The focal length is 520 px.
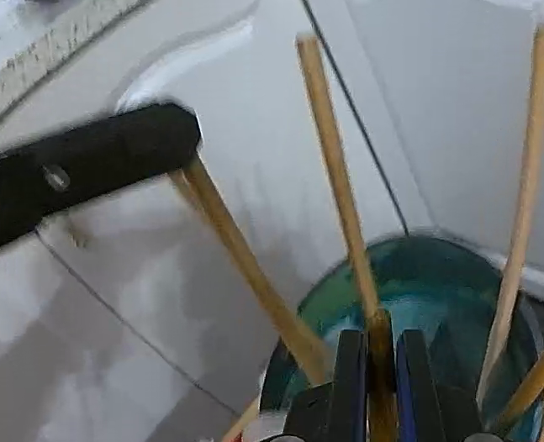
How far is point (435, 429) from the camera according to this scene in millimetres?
82

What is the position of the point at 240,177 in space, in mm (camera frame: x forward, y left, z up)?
(716, 44, 59)

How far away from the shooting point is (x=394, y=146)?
0.790 metres

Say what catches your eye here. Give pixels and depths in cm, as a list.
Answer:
- darker brown chopstick (383,418): 11.7 cm

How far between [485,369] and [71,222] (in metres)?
0.514

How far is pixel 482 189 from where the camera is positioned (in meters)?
0.699

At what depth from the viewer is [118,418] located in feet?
2.329

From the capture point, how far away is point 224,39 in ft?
2.072

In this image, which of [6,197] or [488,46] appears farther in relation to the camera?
[488,46]

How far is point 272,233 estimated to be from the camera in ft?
2.559

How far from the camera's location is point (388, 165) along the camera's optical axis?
0.848 meters

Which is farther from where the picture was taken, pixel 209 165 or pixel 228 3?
pixel 209 165

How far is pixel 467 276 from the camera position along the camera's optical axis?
0.202m

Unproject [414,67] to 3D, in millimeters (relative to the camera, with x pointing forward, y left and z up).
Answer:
(618, -176, 195)

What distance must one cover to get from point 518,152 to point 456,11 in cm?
19.9

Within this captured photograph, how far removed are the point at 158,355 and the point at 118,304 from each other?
0.107 metres

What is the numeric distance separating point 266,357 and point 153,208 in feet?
1.132

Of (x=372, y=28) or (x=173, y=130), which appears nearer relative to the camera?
(x=173, y=130)
